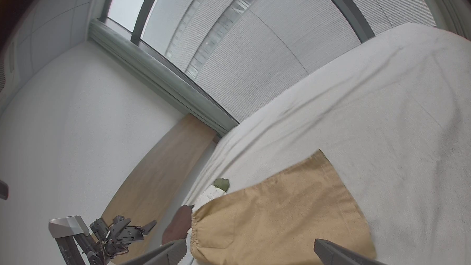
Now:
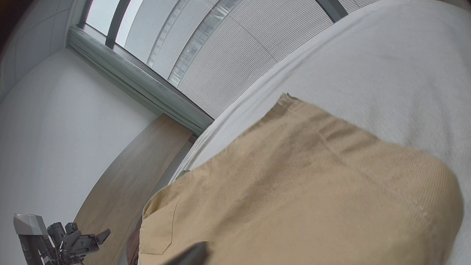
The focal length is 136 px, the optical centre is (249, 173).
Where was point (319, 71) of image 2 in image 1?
[344, 133]
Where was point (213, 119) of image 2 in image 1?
[237, 122]
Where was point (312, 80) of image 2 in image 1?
[338, 143]
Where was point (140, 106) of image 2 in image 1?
[167, 104]
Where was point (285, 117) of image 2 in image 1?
[318, 172]
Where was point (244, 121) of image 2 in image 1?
[283, 152]
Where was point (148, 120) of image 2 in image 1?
[175, 119]
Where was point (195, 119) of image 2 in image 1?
[219, 120]
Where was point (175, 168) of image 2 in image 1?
[200, 166]
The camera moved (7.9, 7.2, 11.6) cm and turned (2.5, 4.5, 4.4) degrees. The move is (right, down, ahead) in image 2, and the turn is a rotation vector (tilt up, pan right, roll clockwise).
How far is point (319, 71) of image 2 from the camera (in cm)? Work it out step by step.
In image 1: (344, 133)
Lens distortion: too large to triangulate
Estimated depth ≈ 17.6 cm
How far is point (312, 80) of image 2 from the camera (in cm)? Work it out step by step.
In image 1: (338, 143)
Lens distortion: too large to triangulate
Estimated depth ≈ 17.3 cm
